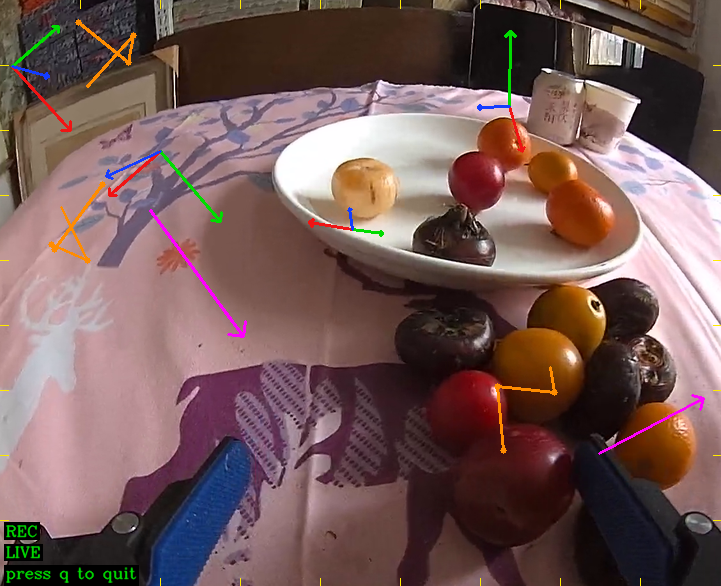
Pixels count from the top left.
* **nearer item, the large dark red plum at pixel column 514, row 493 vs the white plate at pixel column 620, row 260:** large dark red plum
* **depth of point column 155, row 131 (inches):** 18.1
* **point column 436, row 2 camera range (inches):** 37.6
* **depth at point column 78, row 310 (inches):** 8.0
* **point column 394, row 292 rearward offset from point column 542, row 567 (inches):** 4.2
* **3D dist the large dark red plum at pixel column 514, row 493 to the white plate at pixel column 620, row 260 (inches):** 5.6
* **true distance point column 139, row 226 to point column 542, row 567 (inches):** 12.8
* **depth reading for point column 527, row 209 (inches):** 10.4
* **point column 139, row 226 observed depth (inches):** 10.7
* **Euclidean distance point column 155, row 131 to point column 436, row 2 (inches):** 38.2
